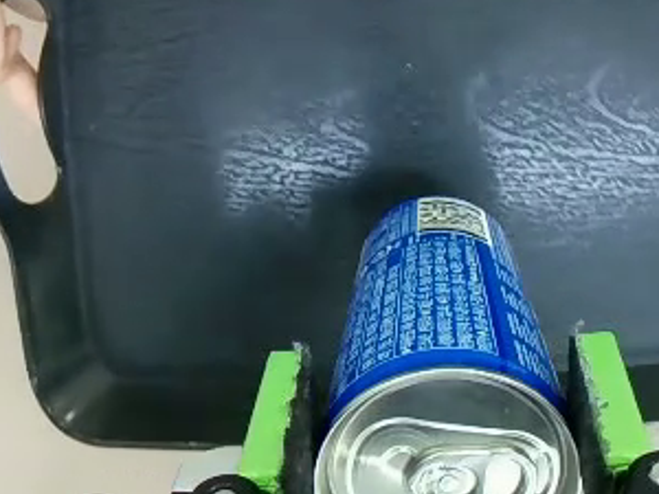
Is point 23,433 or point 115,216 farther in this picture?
point 23,433

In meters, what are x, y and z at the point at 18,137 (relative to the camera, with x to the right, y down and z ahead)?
(-0.222, -0.074, 0.535)

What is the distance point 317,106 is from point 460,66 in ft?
0.197

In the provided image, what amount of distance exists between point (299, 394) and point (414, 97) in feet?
0.626

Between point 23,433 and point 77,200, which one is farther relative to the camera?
point 23,433

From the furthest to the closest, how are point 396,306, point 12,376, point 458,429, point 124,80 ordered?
point 12,376 → point 124,80 → point 396,306 → point 458,429

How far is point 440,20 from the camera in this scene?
306 mm

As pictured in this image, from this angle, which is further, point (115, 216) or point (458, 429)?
point (115, 216)

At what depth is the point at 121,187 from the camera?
0.337m

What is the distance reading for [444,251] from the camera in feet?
0.689

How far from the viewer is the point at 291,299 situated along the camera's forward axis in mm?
340

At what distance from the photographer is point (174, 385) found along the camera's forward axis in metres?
0.354

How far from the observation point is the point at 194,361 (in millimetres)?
352

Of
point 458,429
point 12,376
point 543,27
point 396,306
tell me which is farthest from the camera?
point 12,376

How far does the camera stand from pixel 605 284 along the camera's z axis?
12.75 inches

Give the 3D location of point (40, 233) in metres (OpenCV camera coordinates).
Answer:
(-0.123, -0.004, 0.326)

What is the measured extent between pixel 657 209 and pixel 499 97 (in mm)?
83

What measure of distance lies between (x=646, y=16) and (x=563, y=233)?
3.81 inches

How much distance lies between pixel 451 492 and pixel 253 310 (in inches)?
8.14

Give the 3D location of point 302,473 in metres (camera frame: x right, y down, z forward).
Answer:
(-0.005, 0.040, 0.138)

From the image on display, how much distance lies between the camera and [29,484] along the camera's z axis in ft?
1.983

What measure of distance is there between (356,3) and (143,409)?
0.198 metres

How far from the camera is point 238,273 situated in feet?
1.114
